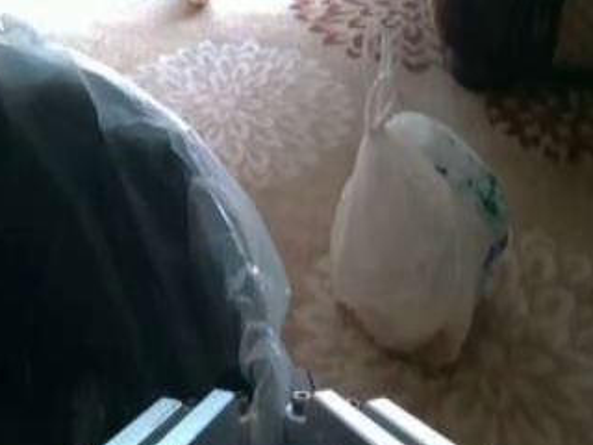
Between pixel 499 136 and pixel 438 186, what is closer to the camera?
pixel 438 186

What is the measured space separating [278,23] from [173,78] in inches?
12.04

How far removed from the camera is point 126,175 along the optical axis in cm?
21.2

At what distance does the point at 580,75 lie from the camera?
3.769 ft

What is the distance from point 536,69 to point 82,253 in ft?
3.494

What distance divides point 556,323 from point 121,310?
2.079ft

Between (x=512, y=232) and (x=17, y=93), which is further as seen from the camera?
(x=512, y=232)

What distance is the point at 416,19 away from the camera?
4.445ft

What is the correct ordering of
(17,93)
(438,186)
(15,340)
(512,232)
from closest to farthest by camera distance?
(17,93) → (15,340) → (438,186) → (512,232)

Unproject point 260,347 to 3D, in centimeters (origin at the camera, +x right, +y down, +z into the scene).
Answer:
(-1.2, 2.9, 18.9)

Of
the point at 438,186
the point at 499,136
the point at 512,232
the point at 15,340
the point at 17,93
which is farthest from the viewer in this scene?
the point at 499,136

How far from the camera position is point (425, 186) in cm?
66.2

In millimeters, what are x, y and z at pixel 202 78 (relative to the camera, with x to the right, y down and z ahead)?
(-179, -203, 1126)

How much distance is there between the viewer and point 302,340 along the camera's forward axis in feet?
2.275

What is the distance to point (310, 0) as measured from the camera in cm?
140.9

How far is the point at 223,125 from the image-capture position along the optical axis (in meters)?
1.013

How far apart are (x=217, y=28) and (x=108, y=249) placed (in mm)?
1130

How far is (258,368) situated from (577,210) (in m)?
0.815

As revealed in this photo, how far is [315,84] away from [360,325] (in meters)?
0.499

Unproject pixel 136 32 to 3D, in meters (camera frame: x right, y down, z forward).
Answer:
(-0.347, -0.306, 1.265)

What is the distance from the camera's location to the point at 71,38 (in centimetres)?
124.6

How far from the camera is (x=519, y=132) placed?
1.036 meters

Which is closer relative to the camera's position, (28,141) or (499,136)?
(28,141)
